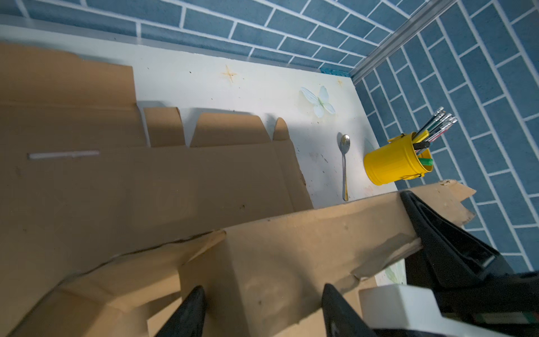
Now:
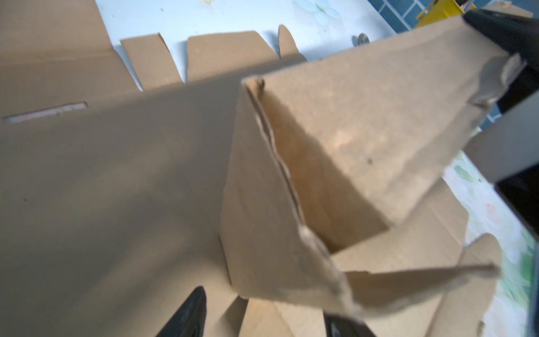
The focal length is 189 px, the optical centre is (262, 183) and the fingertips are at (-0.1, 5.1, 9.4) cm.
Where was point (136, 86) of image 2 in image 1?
[146, 143]
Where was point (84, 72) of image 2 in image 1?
[106, 122]
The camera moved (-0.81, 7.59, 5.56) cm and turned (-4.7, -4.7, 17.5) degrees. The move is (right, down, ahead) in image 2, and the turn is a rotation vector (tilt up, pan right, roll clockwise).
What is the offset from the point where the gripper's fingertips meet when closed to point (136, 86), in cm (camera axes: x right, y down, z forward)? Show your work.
In image 1: (146, 143)
Lens distortion: small
Without the rotation = (146, 143) rotated by (4.7, 4.7, -17.5) degrees = (156, 163)
Shift in y = 163 − 86 = 77 px
Pixels from centre = 163 − 183 = -20 px
Depth = (focal length × move down − pixels from centre × move ahead) ÷ shift = (189 × 7.59 − (-20) × 5.56) ÷ 77 = (1434.51 − (-111.2)) ÷ 77 = 1545.71 ÷ 77 = 20.1 cm
Right of the camera ≈ -13.4 cm
Down from the camera ≈ -9.7 cm
From the fingertips = (right, down, depth) − fingertips = (-13.4, -9.7, 20.1) − (-0.1, 5.1, 9.4) = (-13.3, -14.8, 10.7) cm
Would the fingertips close on that exact spot? no
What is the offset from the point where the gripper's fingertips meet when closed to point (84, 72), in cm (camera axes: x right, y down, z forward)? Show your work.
In image 1: (106, 122)
Lens distortion: small
Without the rotation = (106, 122) rotated by (4.7, 4.7, -17.5) degrees = (115, 155)
Shift in y = 155 − 72 = 83 px
Pixels from centre = 155 − 183 = -28 px
Depth = (focal length × move down − pixels from centre × move ahead) ÷ shift = (189 × 7.59 − (-28) × 5.56) ÷ 83 = (1434.51 − (-155.68)) ÷ 83 = 1590.19 ÷ 83 = 19.2 cm
Right of the camera ≈ -18.1 cm
Down from the camera ≈ -10.7 cm
From the fingertips = (right, down, depth) − fingertips = (-18.1, -10.7, 19.2) − (-0.1, 5.1, 9.4) = (-18.0, -15.8, 9.8) cm
Would the fingertips close on that exact spot? no
